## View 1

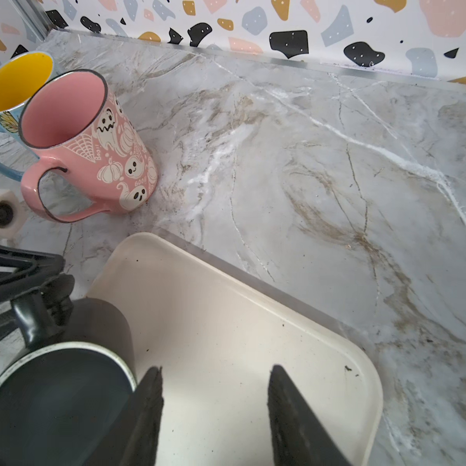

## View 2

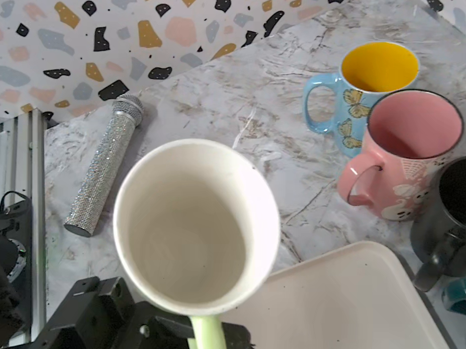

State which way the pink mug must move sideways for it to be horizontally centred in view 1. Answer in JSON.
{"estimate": "right"}

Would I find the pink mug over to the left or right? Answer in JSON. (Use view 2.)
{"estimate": "right"}

